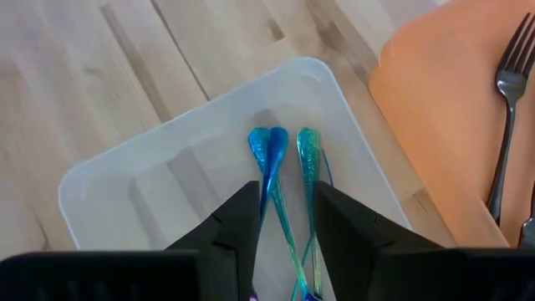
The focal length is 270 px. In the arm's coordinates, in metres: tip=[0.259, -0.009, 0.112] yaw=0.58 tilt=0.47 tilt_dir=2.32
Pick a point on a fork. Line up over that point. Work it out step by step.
Fork: at (515, 65)
Spot straight below the gripper: (290, 186)
Gap right in the image ~ 0.190 m
Gap up in the image ~ 0.102 m
Image right, in the arm's axes = (cos(yaw), sin(yaw)) = (cos(0.58), sin(0.58)) = (0.836, 0.548)
Image up, in the arm's axes = (-sin(yaw), cos(yaw)) = (-0.548, 0.836)
Move = gap right * image right + gap up * image up = 0.190 * (0.836, 0.548) + 0.102 * (-0.548, 0.836) = (0.103, 0.189) m
Goal = tip + move = (0.259, -0.009) + (0.103, 0.189) = (0.362, 0.180) m
Distance to move = sqrt(0.103**2 + 0.189**2) = 0.215 m
Lined up to begin with (within 0.02 m)? 0.215 >= 0.02, so no
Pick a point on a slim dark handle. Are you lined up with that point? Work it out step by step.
Slim dark handle: at (495, 197)
Spot straight below the gripper: (290, 186)
Gap right in the image ~ 0.166 m
Gap up in the image ~ -0.009 m
Image right, in the arm's axes = (cos(yaw), sin(yaw)) = (cos(0.58), sin(0.58)) = (0.836, 0.548)
Image up, in the arm's axes = (-sin(yaw), cos(yaw)) = (-0.548, 0.836)
Move = gap right * image right + gap up * image up = 0.166 * (0.836, 0.548) + (-0.009) * (-0.548, 0.836) = (0.144, 0.083) m
Goal = tip + move = (0.259, -0.009) + (0.144, 0.083) = (0.403, 0.074) m
Distance to move = sqrt(0.144**2 + 0.083**2) = 0.166 m
Lined up (within 0.02 m)? 0.166 >= 0.02, so no
